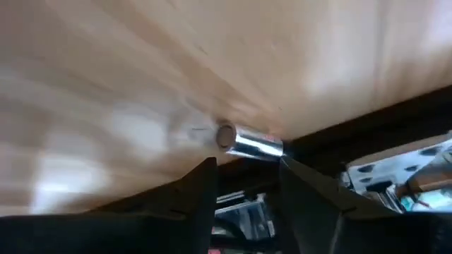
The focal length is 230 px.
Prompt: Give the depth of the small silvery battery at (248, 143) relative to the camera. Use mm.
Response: 114 mm, roughly.

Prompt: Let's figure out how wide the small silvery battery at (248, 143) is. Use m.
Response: Around 0.015 m across.

